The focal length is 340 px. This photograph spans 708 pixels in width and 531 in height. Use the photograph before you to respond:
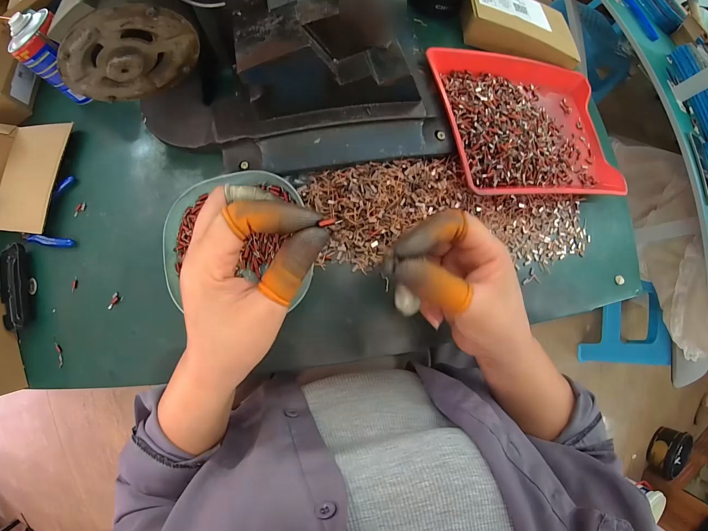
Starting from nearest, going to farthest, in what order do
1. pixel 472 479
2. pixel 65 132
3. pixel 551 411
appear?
pixel 472 479, pixel 551 411, pixel 65 132

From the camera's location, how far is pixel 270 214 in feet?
0.568

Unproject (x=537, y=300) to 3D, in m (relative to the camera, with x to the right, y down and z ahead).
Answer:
(0.198, 0.032, 0.320)

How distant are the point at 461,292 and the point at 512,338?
0.061 m

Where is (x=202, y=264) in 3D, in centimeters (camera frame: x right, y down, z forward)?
(-8.1, -0.2, 16.7)

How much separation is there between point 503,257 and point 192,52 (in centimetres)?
29.7

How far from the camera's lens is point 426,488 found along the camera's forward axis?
0.519 ft

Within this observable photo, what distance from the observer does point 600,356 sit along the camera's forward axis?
3.393 feet

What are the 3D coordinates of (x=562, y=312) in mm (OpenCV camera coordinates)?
(237, 45, 321)

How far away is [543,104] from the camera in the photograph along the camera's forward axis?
0.337 metres

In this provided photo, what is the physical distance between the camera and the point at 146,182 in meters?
0.298

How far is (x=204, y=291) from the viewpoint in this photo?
16.8cm

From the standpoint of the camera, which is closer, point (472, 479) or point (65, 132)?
point (472, 479)

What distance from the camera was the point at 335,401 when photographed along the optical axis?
10.73 inches

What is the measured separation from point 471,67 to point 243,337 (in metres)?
0.371

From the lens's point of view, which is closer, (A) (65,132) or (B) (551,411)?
(B) (551,411)

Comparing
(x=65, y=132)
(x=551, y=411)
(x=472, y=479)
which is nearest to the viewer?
(x=472, y=479)

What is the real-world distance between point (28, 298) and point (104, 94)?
27.4cm

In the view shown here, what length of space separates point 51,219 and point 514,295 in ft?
1.597

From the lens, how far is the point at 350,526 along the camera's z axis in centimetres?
14.3

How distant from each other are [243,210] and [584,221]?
14.81 inches

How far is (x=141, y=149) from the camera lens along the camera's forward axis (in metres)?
0.303
